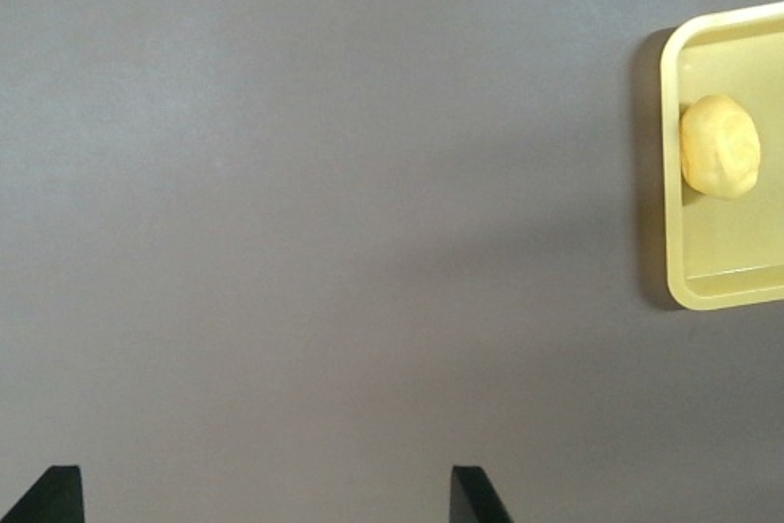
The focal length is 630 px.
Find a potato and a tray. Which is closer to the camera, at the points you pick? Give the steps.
Potato: at (718, 144), depth ≈ 52.9 cm
Tray: at (752, 262), depth ≈ 58.7 cm
Compare the depths: 52.9 < 58.7
Answer: potato
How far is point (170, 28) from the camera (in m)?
0.56
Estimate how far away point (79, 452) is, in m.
0.66
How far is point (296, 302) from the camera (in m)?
0.62
